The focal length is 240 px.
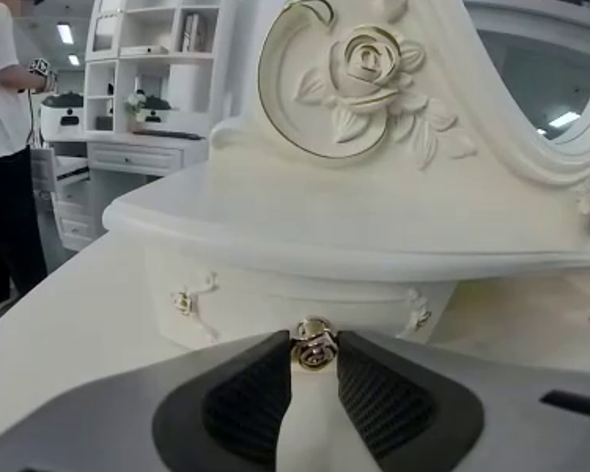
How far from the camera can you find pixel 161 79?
4.932 ft

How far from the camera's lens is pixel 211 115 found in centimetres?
140.5

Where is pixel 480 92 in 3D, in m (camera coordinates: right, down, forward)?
(0.171, -0.132, 0.160)

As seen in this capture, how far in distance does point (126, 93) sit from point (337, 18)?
71.81 inches

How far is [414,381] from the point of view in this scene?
6.4cm

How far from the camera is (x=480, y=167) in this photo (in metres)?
0.20

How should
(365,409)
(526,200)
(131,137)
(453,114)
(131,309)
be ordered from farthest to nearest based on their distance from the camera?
(131,137), (526,200), (453,114), (131,309), (365,409)

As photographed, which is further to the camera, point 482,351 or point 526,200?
point 526,200

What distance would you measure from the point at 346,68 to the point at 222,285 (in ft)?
0.55

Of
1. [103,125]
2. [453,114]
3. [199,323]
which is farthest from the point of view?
[103,125]

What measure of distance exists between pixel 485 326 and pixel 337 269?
0.584 feet

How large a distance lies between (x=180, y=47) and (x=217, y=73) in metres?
0.30

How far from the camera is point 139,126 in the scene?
58.47 inches

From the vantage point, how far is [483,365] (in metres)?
0.06

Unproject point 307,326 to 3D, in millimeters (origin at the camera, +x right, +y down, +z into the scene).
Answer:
(6, 44, 113)

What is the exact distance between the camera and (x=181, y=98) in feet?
4.92

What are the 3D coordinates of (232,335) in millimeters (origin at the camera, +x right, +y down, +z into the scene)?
(-35, 55, 125)

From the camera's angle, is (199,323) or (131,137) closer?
(199,323)

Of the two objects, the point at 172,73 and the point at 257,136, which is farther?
the point at 172,73

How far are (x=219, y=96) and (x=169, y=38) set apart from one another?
54.4 centimetres

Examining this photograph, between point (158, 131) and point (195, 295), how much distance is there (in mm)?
1823

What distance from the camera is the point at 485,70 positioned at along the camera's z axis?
14.7 centimetres

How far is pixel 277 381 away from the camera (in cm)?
9.7
